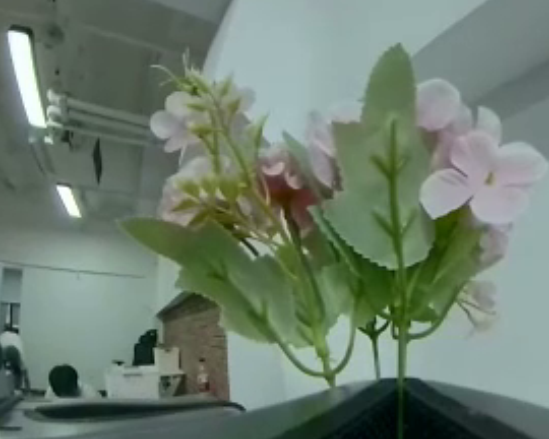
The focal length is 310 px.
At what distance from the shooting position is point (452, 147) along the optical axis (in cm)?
9.6

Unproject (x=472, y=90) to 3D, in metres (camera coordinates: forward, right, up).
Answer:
(0.388, 0.290, 0.211)

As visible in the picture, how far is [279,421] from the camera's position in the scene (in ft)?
0.252

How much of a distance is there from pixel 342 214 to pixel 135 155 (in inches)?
163.10

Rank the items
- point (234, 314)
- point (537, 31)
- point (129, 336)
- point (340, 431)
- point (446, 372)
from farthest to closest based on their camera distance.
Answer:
point (129, 336)
point (446, 372)
point (537, 31)
point (234, 314)
point (340, 431)

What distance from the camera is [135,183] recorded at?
4463 mm

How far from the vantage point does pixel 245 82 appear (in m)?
0.652

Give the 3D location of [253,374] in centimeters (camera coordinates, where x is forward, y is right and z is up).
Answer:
(63.5, -6.1, -32.3)

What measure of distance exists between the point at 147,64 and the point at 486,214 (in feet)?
9.711

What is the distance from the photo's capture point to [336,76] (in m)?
0.531

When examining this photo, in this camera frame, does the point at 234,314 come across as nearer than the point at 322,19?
Yes

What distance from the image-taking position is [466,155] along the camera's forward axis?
0.309 feet

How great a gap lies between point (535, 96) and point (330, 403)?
1.540 feet

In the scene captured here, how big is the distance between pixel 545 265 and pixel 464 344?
17.2cm

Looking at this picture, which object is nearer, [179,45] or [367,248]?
[367,248]

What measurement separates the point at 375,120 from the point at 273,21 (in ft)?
2.623

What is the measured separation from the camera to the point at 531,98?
314mm

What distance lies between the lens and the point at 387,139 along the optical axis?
101mm

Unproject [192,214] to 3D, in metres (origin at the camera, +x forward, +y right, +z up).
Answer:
(0.129, -0.033, 0.002)

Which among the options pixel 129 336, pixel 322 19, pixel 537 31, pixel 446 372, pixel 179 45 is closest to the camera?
pixel 537 31

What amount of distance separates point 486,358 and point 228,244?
40.4 cm

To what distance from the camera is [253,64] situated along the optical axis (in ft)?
2.218

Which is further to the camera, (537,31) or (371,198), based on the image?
(537,31)
